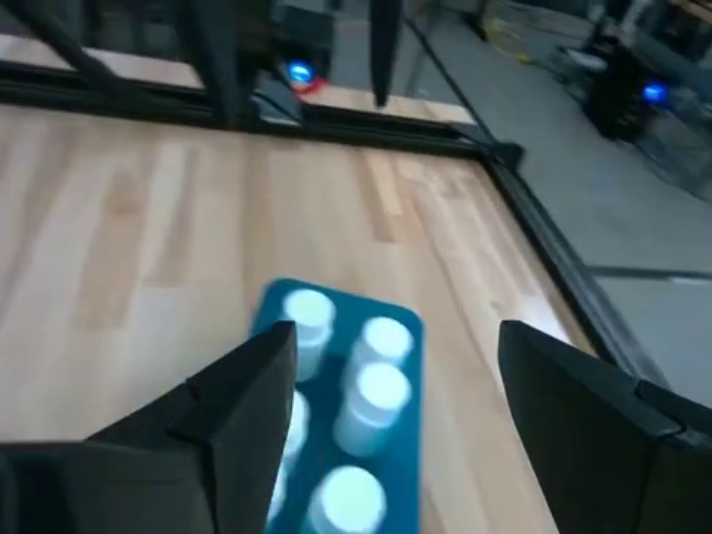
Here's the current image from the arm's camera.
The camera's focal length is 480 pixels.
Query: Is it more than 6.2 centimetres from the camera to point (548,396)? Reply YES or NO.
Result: YES
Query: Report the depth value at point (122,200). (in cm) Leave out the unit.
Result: 49.8
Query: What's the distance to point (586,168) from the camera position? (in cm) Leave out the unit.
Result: 290.5
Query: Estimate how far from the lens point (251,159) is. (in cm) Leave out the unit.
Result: 60.4
